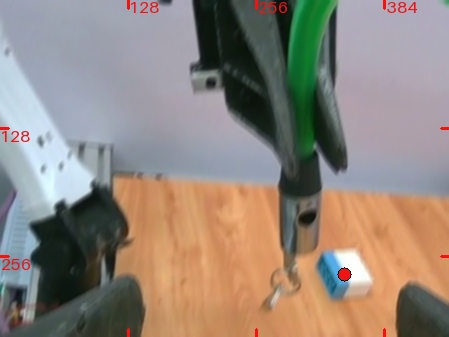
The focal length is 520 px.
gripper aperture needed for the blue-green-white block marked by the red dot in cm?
6.7 cm
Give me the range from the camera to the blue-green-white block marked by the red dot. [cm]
72.7 cm
